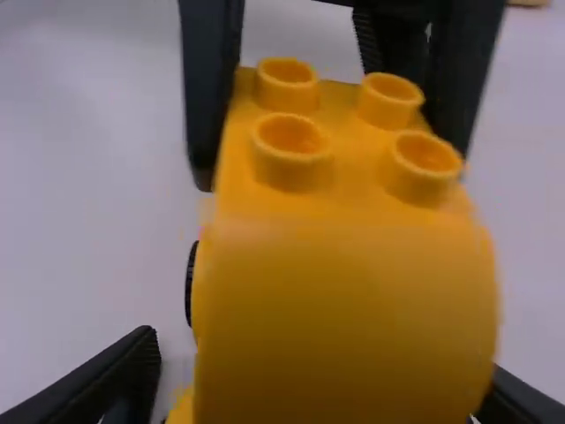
Which sits in front relative to the camera, point column 66, row 289 or point column 374, row 14?

Looking at point column 66, row 289 and point column 374, row 14, what sits nearer the lens is point column 374, row 14.

I want the one farther from the camera, point column 64, row 195 or point column 102, row 379.

Comparing how far point column 64, row 195 and point column 102, row 379 are from the camera, the farther is point column 64, row 195.

Need to know the nearer one: point column 538, row 229 or point column 541, row 325.

For point column 538, row 229 versus point column 541, row 325, closer to the camera is point column 541, row 325.

